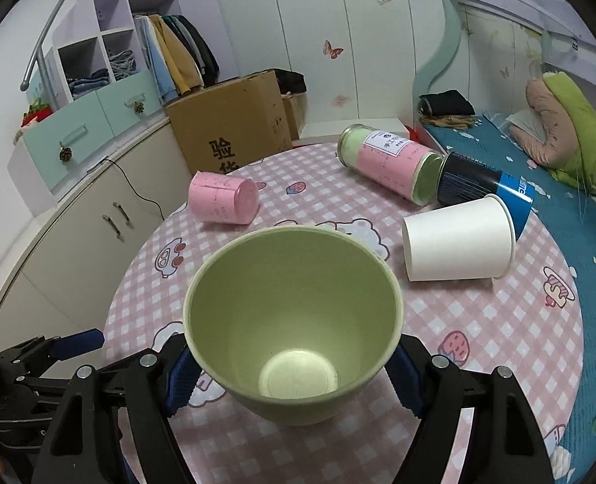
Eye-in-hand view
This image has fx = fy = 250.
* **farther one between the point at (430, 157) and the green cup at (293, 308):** the point at (430, 157)
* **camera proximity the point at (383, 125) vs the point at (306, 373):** the point at (306, 373)
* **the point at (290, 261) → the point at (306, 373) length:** 3in
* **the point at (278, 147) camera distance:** 41in
